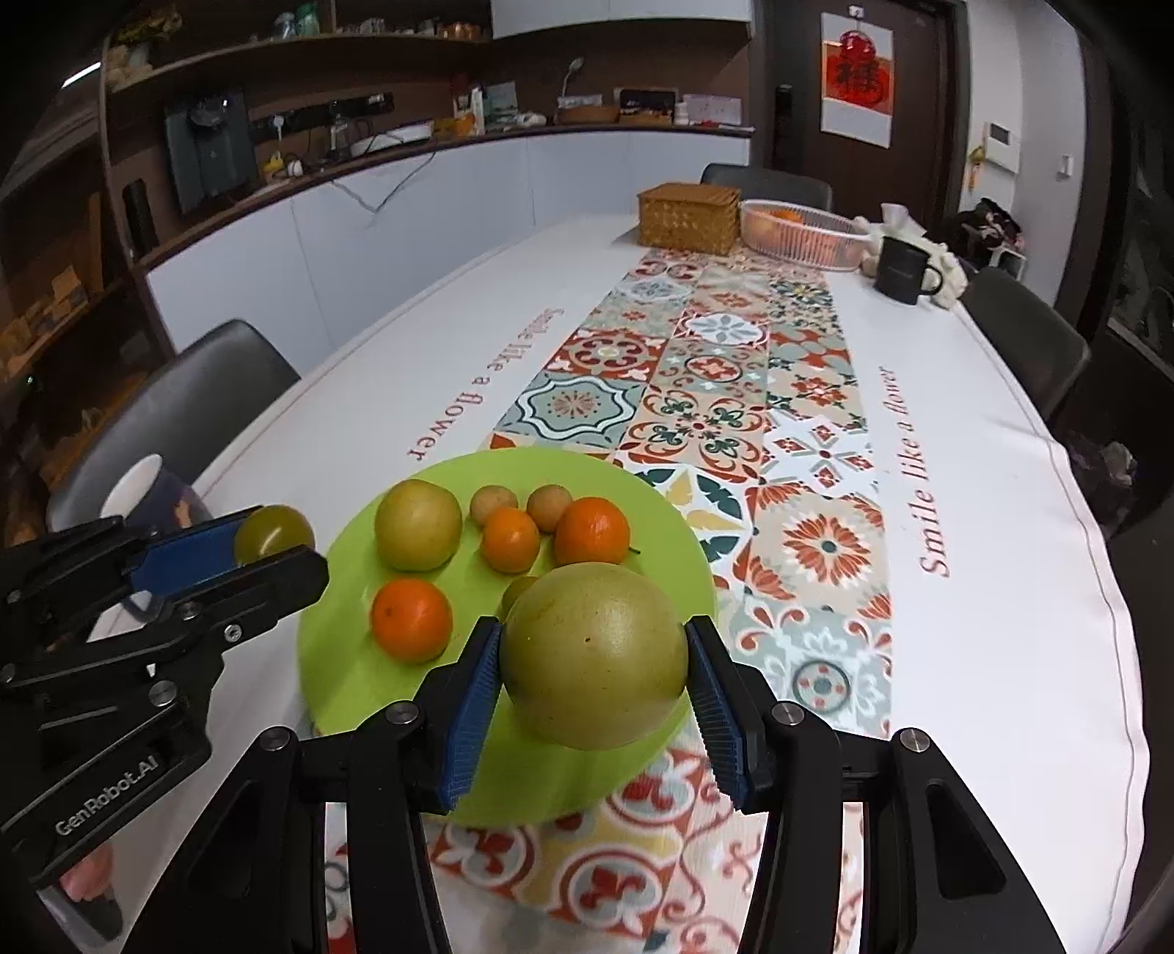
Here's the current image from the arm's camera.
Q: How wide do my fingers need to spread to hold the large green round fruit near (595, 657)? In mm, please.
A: It measures about 44 mm.
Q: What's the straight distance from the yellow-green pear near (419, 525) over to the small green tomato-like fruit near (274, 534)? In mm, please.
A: I get 106 mm.
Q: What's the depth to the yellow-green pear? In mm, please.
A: The depth is 216 mm.
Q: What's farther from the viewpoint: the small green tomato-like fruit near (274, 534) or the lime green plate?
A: The lime green plate, I'd say.
